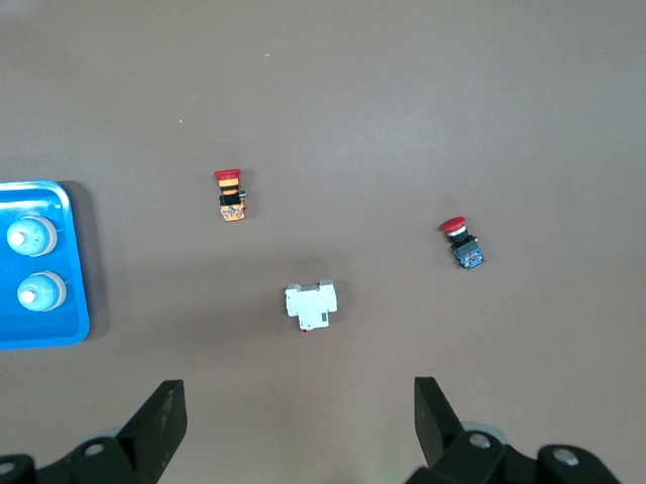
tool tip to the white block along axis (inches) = 17
